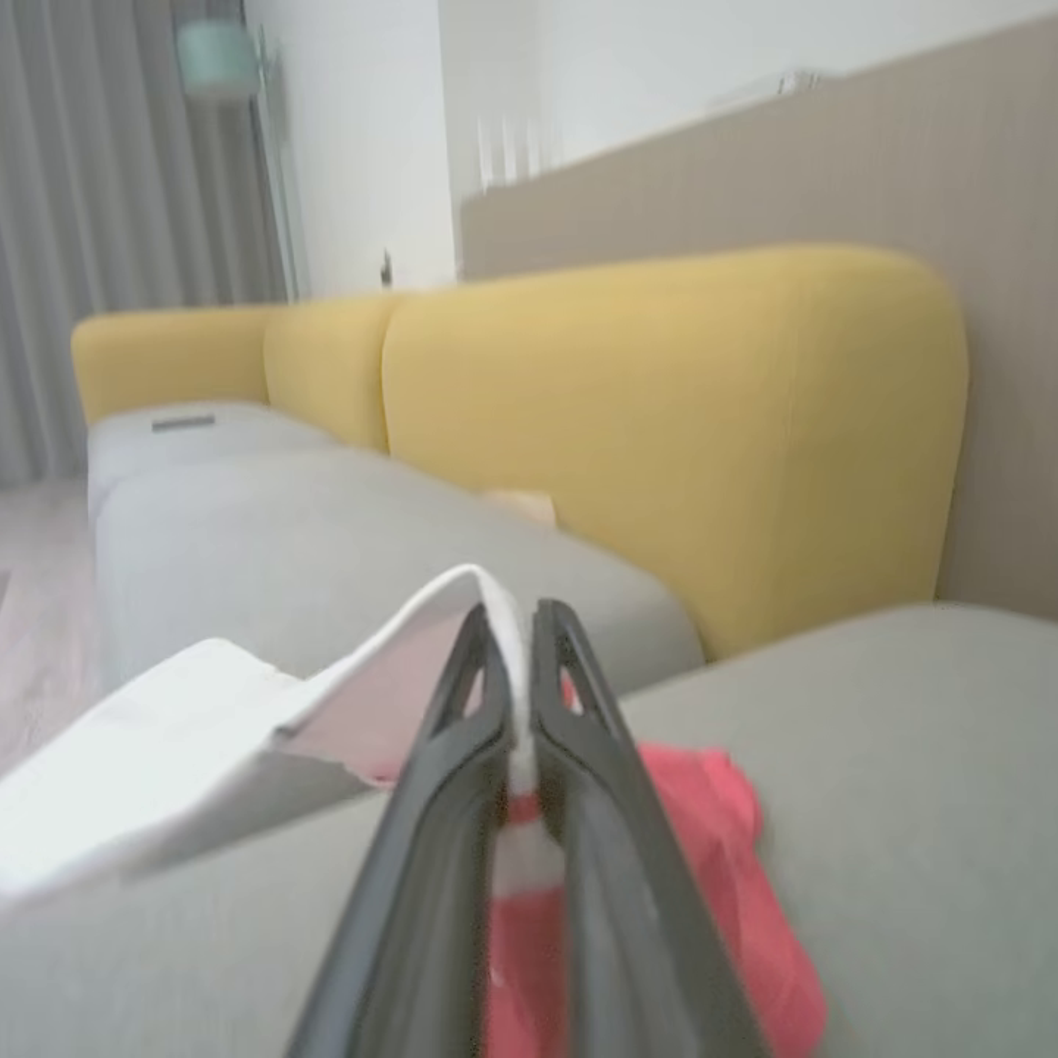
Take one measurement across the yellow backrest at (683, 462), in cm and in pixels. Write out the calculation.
Real size ≈ 45.1 cm
Endpoints: (661, 262), (703, 640)
Size in the image = sqrt((703 - 661)^2 + (640 - 262)^2) = 380 px
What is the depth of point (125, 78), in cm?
291.5
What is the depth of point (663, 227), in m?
1.188
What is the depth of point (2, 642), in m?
1.511
